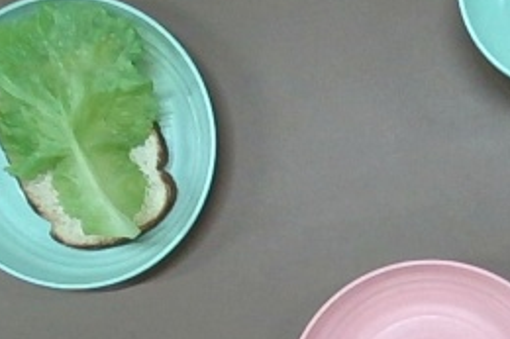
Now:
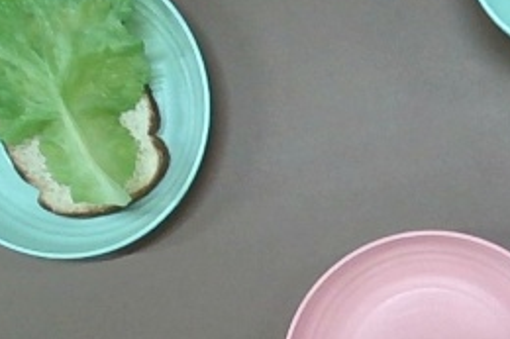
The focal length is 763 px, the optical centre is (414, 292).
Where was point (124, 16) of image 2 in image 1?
[134, 57]
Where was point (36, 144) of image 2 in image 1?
[49, 178]
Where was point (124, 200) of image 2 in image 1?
[133, 233]
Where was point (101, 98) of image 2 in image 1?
[111, 135]
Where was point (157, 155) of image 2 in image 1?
[165, 189]
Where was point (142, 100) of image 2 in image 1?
[150, 137]
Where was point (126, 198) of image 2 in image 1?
[135, 231]
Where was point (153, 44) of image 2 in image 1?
[162, 82]
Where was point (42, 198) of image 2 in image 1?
[54, 231]
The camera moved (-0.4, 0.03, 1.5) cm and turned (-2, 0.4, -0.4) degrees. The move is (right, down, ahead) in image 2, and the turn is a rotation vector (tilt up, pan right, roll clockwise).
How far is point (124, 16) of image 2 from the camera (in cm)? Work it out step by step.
Match in image 1: (134, 57)
Lens distortion: small
Corrected for the turn = (134, 57) rotated by (2, -0.4, 0.4) degrees = (126, 25)
Disparity in y = 25 − 16 = 9 px, too small to triangulate
Depth by eye ≈ 48.6 cm
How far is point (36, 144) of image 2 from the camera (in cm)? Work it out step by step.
Match in image 1: (49, 178)
Lens distortion: small
Corrected for the turn = (49, 178) rotated by (2, -0.4, 0.4) degrees = (41, 148)
Disparity in x = 41 − 36 = 5 px, too small to triangulate
Depth by eye ≈ 49.4 cm
